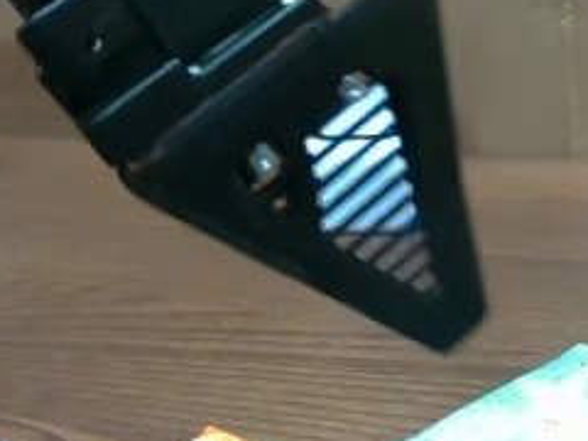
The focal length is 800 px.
| estimated depth of the surface at (390,216) | 6.7 inches. |
| nearest pick (the surface at (464,366), the surface at (256,47)) | The surface at (256,47). |
| distance from camera to the surface at (498,23) | 23.5 inches. |
| lens-to-surface at (275,84) distance | 6.1 inches. |
| range the surface at (562,94) to the surface at (390,216) | 18.7 inches. |
| measured depth of the surface at (452,199) | 6.9 inches. |
